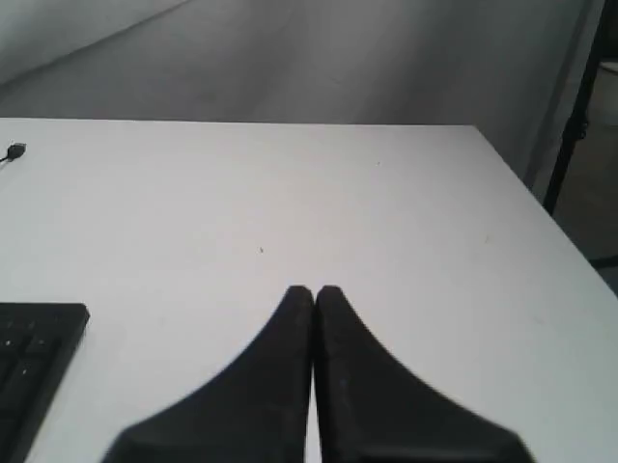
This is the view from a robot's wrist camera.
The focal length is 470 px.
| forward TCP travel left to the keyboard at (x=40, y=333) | 16 centimeters |
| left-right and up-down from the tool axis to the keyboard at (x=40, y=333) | 17 centimeters left; 10 centimeters down |
